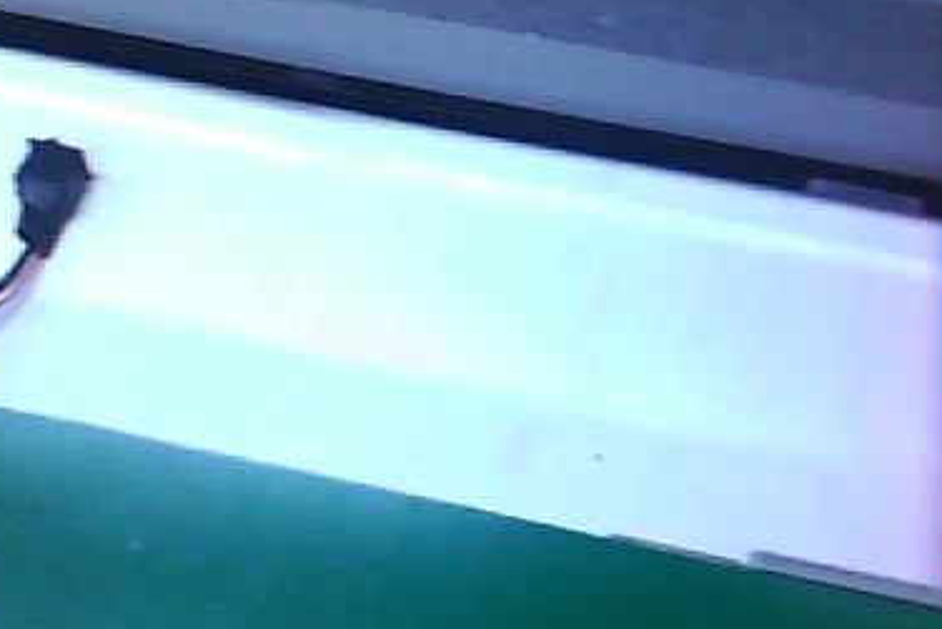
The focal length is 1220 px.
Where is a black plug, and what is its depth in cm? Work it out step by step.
Pixel: (51, 179)
Opposite edges: (17, 185), (75, 208)
Span in the image = sqrt((75 - 17)^2 + (208 - 185)^2) = 62 px
Real span: about 2.0 cm
Distance = focal length * real span / span in the image = 1220 * 2.0 / 62 = 39.4 cm
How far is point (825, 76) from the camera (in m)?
0.36
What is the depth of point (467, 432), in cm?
37.5
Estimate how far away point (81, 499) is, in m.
0.29
